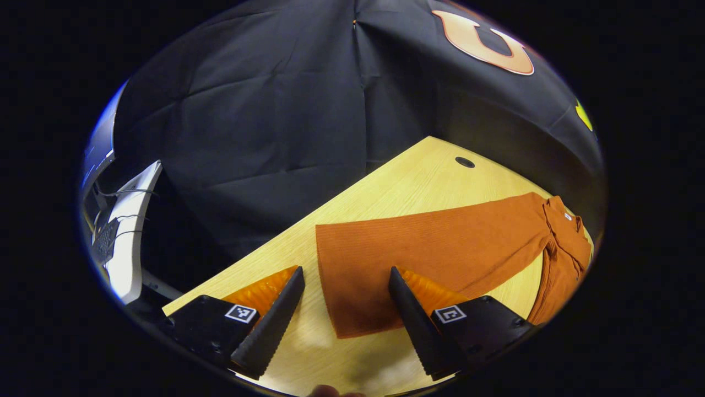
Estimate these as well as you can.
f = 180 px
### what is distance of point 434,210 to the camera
Its depth is about 0.227 meters.

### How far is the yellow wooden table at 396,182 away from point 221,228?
Roughly 0.629 meters in a straight line.

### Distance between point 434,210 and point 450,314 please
The distance is about 0.185 meters.

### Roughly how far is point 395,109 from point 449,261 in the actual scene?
Just about 0.535 meters.

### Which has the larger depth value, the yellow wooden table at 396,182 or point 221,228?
Point 221,228 is farther.

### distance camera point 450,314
Somewhere near 0.062 meters.

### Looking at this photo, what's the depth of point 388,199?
Its depth is about 0.243 meters.

